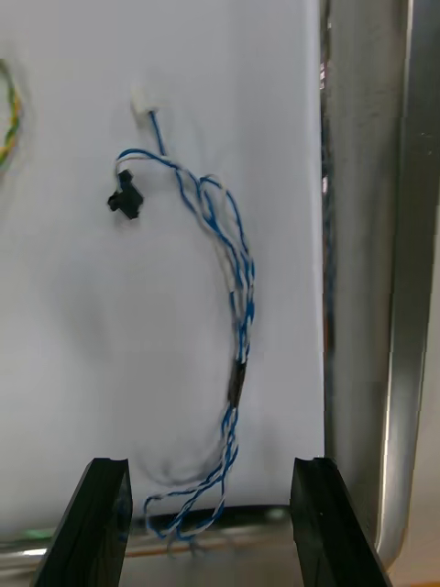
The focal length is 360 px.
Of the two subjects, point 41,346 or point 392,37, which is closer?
point 392,37

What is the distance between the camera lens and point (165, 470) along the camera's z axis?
0.150 meters

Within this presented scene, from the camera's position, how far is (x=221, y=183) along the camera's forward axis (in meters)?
0.115

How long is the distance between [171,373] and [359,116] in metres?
0.103

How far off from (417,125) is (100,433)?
145 mm

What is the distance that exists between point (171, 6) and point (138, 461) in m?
0.157

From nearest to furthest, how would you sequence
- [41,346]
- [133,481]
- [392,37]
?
[392,37], [41,346], [133,481]

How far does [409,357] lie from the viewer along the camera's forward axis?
0.347 feet

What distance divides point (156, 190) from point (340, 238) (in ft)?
0.203

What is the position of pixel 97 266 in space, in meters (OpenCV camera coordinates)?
(-0.038, -0.009, 0.121)

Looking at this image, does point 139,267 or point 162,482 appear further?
point 162,482

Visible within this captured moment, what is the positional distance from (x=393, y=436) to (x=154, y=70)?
0.134 m

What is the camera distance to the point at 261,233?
0.396 feet

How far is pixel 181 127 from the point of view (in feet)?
0.357

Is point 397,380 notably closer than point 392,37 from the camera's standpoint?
No

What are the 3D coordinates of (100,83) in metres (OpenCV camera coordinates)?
(-0.032, -0.061, 0.104)

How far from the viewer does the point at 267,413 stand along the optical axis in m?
0.143

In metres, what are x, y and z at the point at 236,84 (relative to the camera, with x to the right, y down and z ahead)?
(0.007, -0.062, 0.106)

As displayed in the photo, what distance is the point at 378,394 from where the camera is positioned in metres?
0.114

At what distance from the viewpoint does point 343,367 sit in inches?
5.18

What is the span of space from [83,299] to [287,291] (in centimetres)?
7.1

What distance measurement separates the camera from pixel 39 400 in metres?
0.136

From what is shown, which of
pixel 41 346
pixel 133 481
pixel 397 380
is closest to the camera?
pixel 397 380
